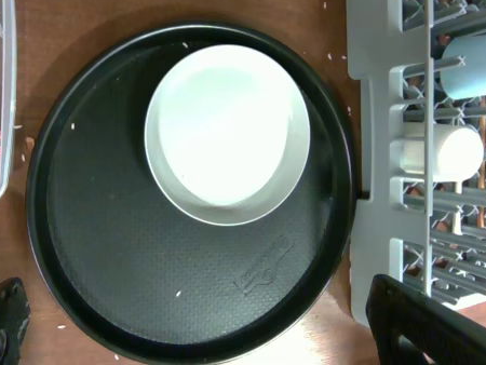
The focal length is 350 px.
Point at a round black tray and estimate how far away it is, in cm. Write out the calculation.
Position in the image: (179, 288)
Endpoints: (27, 192), (354, 192)
Size in the image = 354 - 27 = 327 px
Real size ≈ 35.9 cm
Distance from the camera = focal length * real size / size in the image = 350 * 35.9 / 327 = 38.4 cm
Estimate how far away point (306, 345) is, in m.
0.442
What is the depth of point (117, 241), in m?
0.353
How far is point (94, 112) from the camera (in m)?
0.337
